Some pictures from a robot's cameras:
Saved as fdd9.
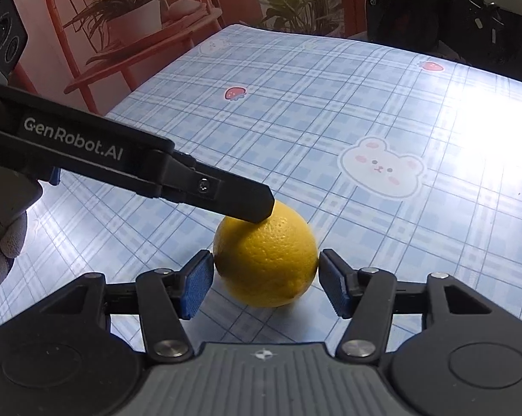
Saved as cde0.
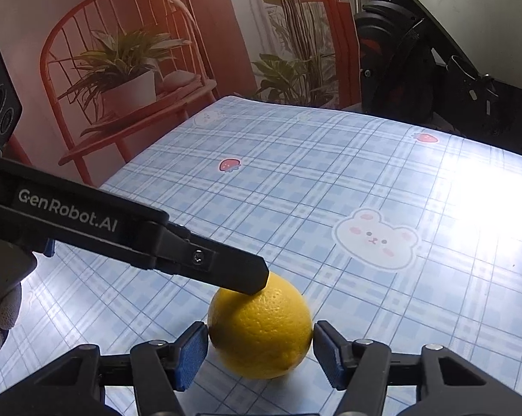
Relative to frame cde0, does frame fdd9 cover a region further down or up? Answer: down
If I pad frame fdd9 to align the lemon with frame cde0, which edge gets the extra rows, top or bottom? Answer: top
